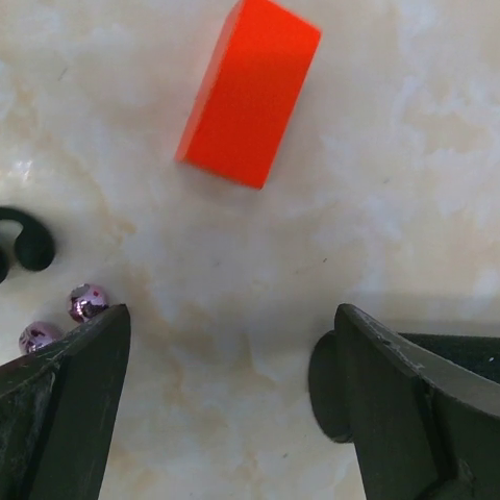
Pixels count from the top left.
**Question:** I need the approach-axis distance from the fingertips to the red block.
(A) 2.1 cm
(B) 4.4 cm
**Answer:** B

**Question:** How far does the red block sit to either side of the jaws?
**Answer:** 1.1 cm right.

